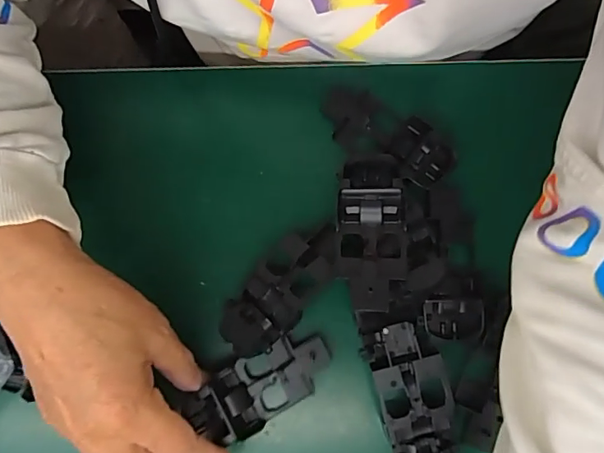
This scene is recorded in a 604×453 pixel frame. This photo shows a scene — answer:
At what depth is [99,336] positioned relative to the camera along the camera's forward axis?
0.229m

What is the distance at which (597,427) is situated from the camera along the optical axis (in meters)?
0.190

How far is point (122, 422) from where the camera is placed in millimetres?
226

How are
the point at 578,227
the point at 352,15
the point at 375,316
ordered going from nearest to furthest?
the point at 578,227 → the point at 352,15 → the point at 375,316

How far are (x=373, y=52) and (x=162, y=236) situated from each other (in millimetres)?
207

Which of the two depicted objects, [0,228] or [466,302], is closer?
[0,228]

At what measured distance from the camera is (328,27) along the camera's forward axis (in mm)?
255

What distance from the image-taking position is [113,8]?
94.1 centimetres

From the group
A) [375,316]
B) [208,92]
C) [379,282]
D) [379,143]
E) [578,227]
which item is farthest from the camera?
[208,92]

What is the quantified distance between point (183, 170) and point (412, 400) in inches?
9.44

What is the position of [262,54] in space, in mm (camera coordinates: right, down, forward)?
(-31, -134, 365)

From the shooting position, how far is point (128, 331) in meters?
0.239

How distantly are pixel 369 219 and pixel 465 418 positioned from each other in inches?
5.65

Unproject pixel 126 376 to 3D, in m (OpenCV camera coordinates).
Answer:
(-0.086, 0.074, 0.231)

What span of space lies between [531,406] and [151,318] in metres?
0.191

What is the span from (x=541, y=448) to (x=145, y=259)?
0.908 feet

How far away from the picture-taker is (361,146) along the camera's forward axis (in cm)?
33.8

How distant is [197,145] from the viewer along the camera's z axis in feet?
1.262

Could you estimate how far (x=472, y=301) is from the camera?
0.311 metres

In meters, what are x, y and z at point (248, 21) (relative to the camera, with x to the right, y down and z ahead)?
(-0.033, -0.125, 0.287)

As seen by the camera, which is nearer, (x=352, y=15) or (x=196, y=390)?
(x=352, y=15)

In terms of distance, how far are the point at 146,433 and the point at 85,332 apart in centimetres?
5.9

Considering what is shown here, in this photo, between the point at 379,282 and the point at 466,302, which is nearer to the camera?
the point at 379,282
